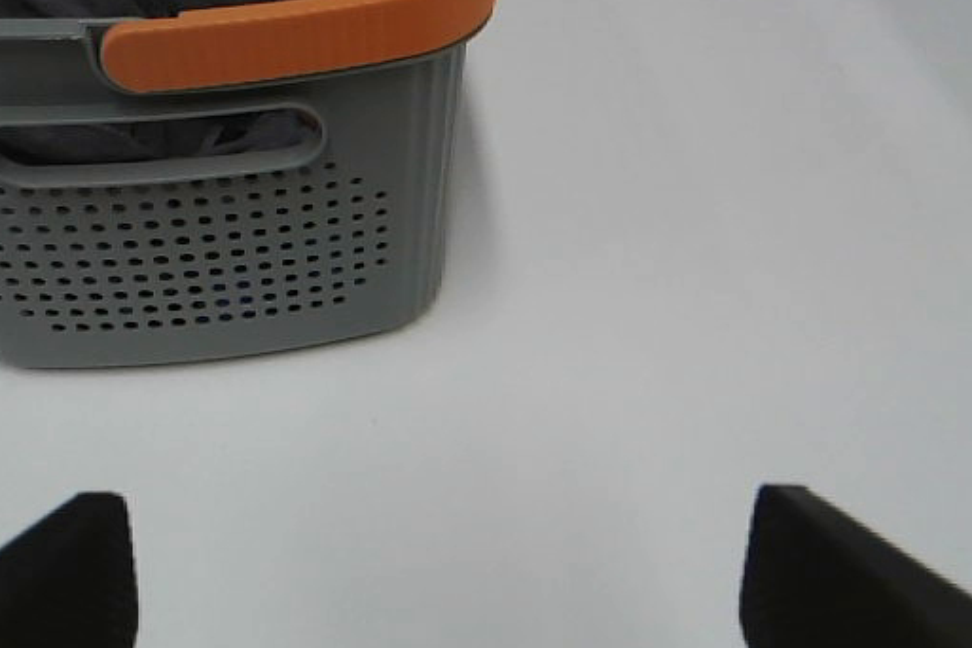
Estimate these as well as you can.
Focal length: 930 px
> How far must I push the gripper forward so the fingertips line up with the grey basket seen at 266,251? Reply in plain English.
It's 27.9 centimeters.
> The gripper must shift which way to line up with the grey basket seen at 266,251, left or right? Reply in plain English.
Easy: left.
